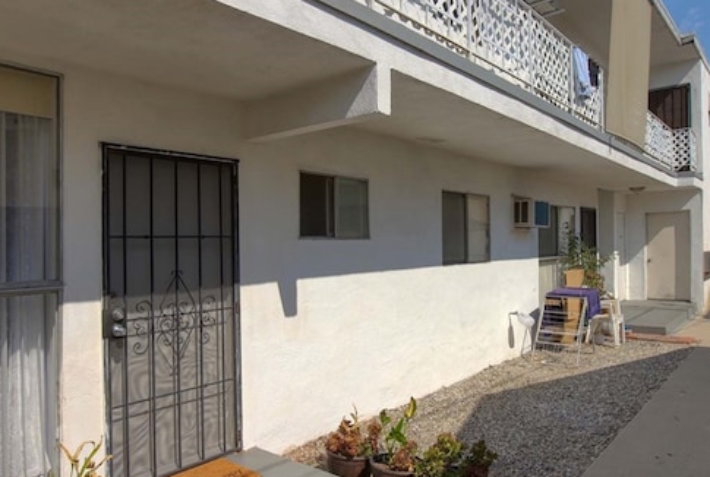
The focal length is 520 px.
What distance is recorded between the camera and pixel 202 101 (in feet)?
13.4

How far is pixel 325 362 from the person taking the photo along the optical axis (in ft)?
16.5

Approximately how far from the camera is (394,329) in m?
5.96

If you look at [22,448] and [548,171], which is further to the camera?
[548,171]

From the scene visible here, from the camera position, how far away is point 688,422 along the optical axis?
511 cm

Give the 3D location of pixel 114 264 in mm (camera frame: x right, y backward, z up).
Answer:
(-1660, -3604, -178)

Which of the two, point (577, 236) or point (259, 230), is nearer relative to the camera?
point (259, 230)

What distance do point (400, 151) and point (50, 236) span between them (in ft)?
12.8

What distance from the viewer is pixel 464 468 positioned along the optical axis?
3356 millimetres

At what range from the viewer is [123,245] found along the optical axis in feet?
12.0

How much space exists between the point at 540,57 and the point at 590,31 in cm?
503

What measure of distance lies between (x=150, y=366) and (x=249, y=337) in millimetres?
835

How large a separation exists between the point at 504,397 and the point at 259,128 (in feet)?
14.5

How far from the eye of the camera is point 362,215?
564cm

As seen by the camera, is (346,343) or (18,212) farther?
(346,343)

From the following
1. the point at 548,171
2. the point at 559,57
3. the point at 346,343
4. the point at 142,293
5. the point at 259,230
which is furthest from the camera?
the point at 548,171

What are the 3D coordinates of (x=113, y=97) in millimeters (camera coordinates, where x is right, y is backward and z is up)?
(-1636, -3535, 956)

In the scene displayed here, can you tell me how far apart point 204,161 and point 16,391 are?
6.59 feet

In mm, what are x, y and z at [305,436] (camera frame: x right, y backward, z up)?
(-460, -4806, -1836)

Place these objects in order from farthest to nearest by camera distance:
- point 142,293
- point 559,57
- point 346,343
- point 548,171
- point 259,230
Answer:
1. point 548,171
2. point 559,57
3. point 346,343
4. point 259,230
5. point 142,293

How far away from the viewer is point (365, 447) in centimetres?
396

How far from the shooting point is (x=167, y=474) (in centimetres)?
382

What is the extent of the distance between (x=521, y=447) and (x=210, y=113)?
404 cm
